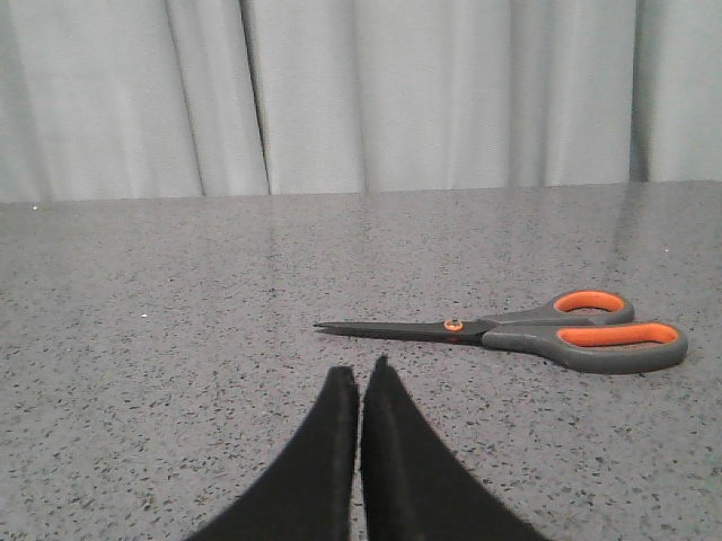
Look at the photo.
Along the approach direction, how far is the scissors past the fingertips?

Approximately 17.2 cm

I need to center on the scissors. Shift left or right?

Right

